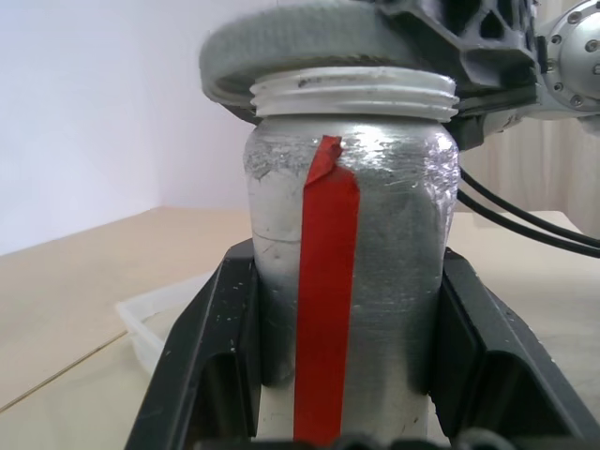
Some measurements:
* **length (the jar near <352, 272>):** 6.8 cm
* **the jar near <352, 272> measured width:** 3.6 cm
